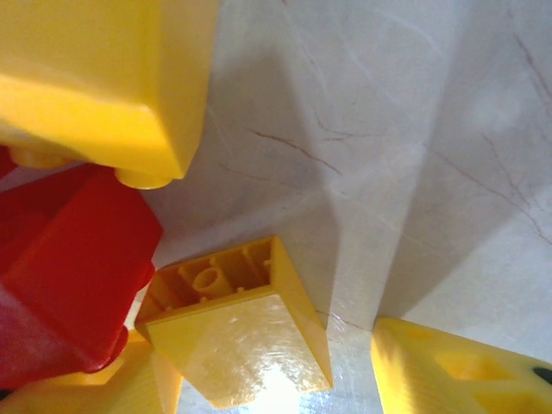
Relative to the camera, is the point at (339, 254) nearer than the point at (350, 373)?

Yes

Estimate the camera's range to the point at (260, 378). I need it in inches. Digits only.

3.1

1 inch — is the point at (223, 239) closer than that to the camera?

No

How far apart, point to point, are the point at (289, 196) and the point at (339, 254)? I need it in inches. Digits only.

0.8

